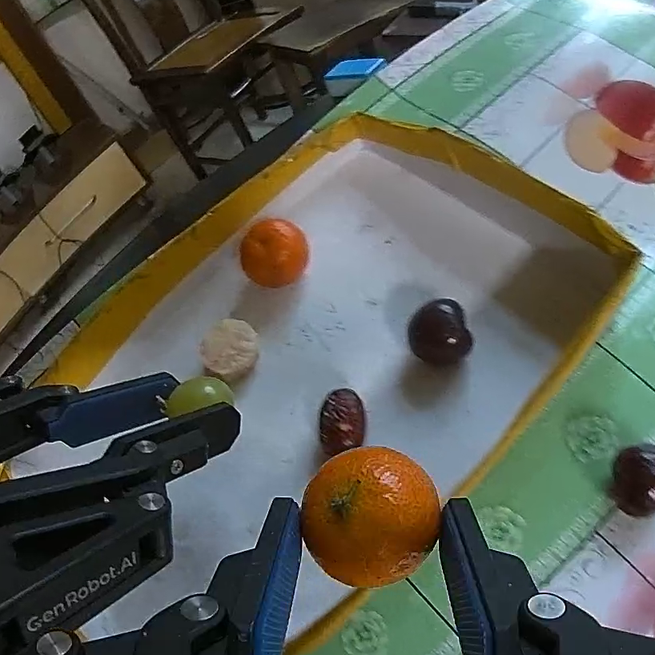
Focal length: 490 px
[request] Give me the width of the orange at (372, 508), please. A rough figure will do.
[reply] The orange at (372, 508): about 0.03 metres.
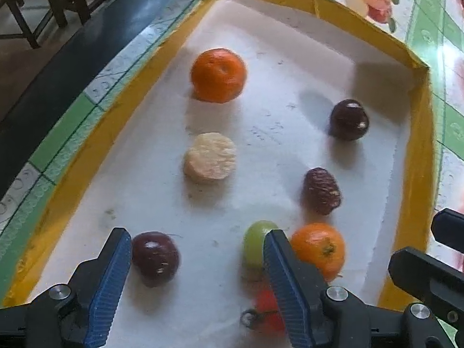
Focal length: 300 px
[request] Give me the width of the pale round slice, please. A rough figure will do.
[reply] The pale round slice: about 0.03 metres.
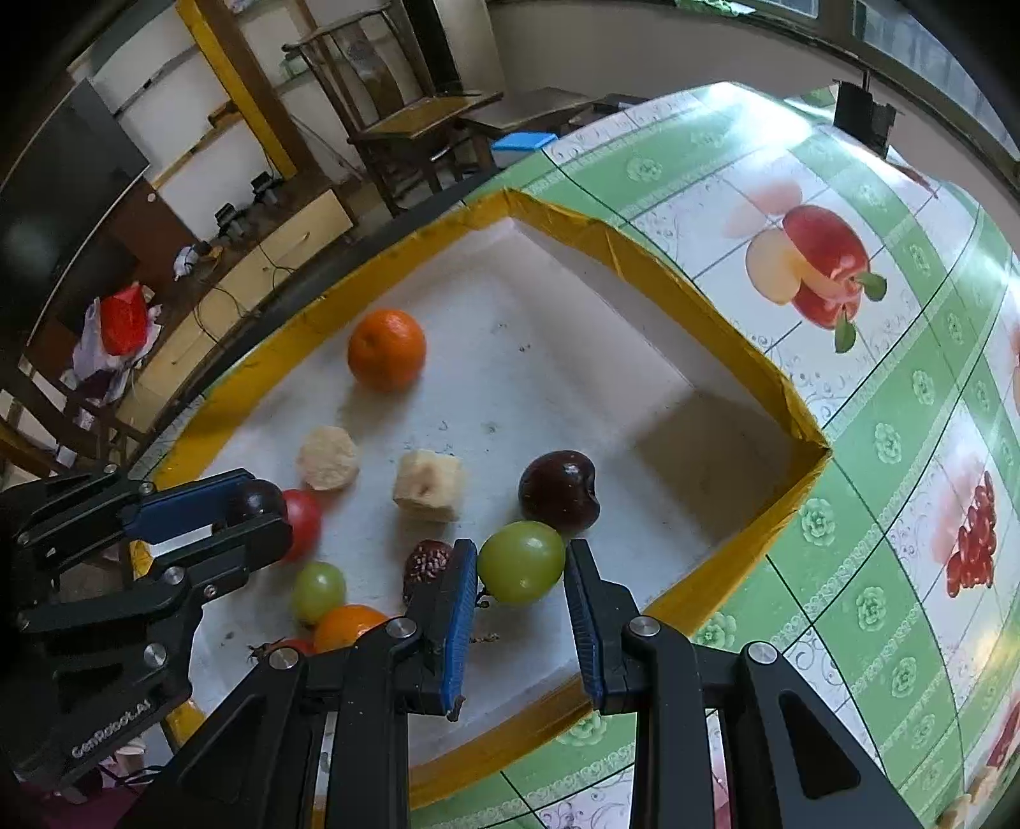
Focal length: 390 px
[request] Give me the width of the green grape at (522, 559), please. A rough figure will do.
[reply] The green grape at (522, 559): about 0.03 metres.
